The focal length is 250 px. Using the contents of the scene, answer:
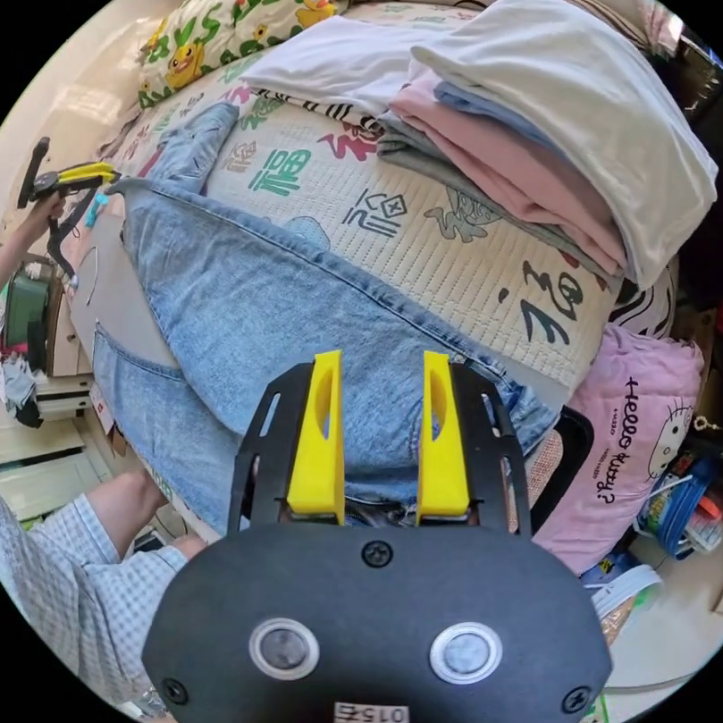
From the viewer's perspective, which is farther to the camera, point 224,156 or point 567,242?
point 224,156

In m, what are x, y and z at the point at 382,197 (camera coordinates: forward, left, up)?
(0.256, -0.022, 0.192)

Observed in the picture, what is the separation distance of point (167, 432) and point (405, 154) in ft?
1.72

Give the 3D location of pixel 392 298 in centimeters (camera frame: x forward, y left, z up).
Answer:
(25.2, -3.2, 6.5)

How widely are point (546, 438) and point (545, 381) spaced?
0.06 metres

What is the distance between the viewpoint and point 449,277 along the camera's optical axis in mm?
241

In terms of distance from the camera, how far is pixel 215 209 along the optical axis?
0.978 ft

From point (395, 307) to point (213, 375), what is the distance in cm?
24.3

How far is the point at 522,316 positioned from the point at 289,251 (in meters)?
0.28

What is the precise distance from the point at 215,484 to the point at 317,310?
0.927ft

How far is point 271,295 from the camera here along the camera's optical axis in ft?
0.95

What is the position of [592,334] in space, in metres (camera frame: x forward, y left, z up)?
(0.208, -0.262, 0.031)

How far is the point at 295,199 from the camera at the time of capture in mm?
284

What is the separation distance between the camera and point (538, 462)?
220 millimetres

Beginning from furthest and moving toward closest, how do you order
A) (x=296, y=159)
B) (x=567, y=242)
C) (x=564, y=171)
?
(x=296, y=159)
(x=567, y=242)
(x=564, y=171)

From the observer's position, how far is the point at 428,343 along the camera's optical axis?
9.48 inches

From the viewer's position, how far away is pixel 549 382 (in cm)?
21.2

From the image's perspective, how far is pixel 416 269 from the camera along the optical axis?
9.75 inches

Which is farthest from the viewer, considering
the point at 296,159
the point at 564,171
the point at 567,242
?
the point at 296,159

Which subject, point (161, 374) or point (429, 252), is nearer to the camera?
point (429, 252)

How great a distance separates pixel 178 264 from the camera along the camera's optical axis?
1.076ft

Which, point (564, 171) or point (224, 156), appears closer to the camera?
point (564, 171)

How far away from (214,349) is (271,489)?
29.7 centimetres
